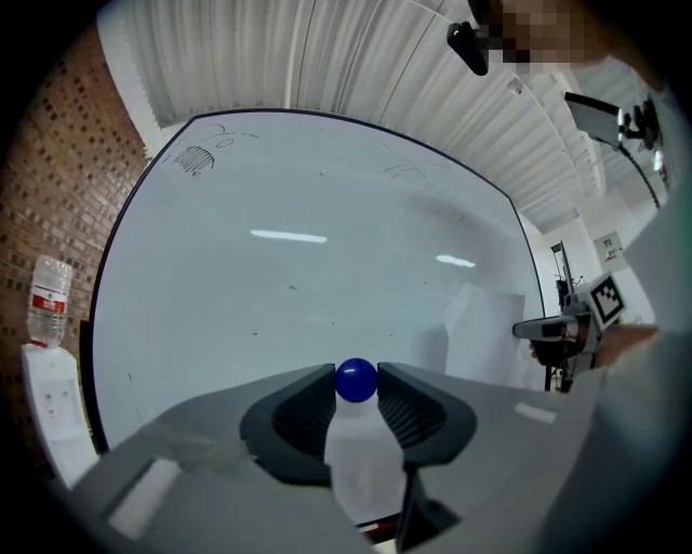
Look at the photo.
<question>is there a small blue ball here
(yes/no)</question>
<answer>yes</answer>
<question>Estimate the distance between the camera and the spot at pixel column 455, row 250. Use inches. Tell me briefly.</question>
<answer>About 11.0 inches from the camera.</answer>
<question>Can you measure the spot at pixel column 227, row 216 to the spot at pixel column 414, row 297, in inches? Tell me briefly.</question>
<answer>The distance is about 11.4 inches.</answer>
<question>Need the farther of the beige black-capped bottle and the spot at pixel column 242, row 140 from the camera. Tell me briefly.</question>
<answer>I can't spot any beige black-capped bottle.</answer>
